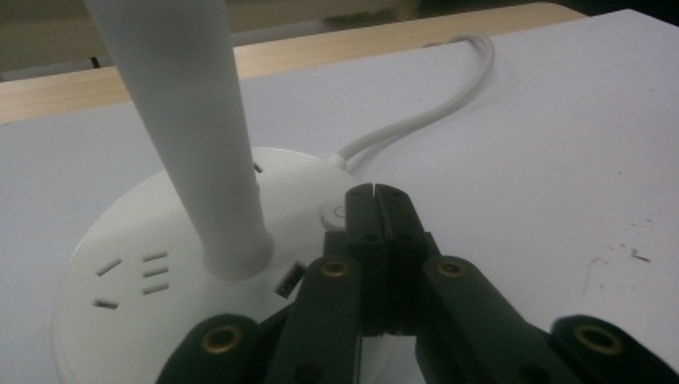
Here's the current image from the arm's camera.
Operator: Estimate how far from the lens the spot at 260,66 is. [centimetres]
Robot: About 30.6 centimetres.
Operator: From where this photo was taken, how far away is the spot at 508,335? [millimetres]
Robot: About 54 millimetres.
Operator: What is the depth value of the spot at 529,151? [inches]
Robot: About 8.5 inches.
